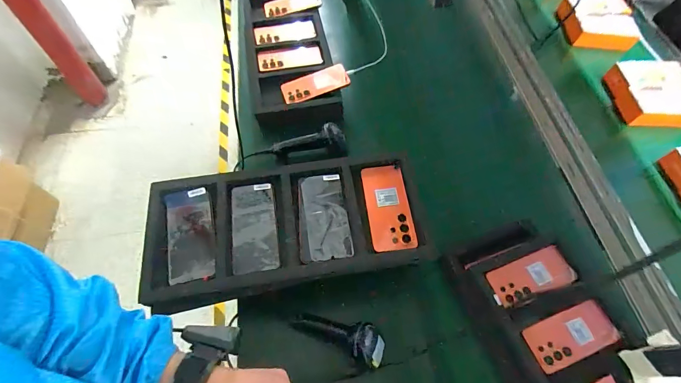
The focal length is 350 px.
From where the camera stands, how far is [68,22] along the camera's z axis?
1564mm

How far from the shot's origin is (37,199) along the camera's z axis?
1.331 metres

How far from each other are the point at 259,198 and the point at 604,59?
119.5cm

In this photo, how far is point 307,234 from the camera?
1.980ft

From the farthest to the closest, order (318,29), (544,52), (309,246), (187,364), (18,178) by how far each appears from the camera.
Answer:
(18,178) > (544,52) > (318,29) > (309,246) > (187,364)

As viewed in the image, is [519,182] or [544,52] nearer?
[519,182]

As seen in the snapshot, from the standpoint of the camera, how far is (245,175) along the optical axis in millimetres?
656

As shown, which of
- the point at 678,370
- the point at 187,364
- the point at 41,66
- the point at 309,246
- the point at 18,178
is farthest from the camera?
the point at 41,66

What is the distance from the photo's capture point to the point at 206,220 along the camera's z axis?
62.1 centimetres

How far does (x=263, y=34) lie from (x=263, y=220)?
638mm

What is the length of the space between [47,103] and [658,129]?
94.52 inches

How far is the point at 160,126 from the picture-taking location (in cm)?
178.4

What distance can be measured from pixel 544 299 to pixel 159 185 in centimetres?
75.1

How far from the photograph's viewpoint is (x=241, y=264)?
1.914 ft

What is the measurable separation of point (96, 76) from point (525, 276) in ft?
6.492

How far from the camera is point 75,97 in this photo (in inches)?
66.08

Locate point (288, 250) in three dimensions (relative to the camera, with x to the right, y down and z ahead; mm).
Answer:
(-88, 100, 594)

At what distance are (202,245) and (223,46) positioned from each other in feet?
6.219

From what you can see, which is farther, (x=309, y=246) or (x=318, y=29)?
(x=318, y=29)

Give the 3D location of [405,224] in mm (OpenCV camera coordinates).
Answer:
(114, 58, 614)

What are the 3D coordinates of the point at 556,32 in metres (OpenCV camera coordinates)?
(0.714, -0.525, 1.148)

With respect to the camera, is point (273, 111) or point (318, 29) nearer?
point (273, 111)

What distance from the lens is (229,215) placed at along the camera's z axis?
0.623 metres
